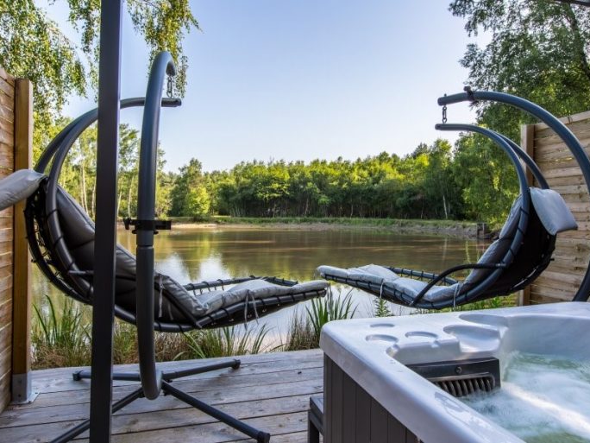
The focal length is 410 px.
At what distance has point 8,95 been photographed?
174 centimetres

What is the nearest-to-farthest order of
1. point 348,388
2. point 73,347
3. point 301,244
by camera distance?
point 348,388
point 73,347
point 301,244

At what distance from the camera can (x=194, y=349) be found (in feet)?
8.61

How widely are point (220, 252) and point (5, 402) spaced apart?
8752 mm

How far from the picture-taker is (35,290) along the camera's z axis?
19.7 ft

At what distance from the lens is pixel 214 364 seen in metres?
2.03

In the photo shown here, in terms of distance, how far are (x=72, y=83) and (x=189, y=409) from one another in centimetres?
321

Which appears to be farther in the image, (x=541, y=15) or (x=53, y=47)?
(x=541, y=15)

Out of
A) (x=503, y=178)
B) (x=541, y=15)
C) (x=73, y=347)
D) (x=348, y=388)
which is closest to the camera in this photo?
(x=348, y=388)

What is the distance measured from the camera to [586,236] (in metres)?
2.90

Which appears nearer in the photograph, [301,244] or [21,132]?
[21,132]

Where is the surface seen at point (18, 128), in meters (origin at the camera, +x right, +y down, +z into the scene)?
(-1.18, -0.40, 1.80)

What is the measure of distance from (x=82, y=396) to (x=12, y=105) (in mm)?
1280

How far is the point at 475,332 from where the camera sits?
4.03ft

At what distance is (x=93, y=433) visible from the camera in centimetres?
106

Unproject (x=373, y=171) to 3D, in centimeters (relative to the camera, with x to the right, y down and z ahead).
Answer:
(461, -295, 2427)

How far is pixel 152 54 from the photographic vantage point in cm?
376

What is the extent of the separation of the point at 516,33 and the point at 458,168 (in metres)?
5.69

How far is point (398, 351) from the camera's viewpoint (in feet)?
3.39

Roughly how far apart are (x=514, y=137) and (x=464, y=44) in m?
1.96

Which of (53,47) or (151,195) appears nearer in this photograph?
(151,195)

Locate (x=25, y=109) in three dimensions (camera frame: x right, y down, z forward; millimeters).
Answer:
(-1166, -485, 1816)

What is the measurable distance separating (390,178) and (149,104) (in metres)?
22.1
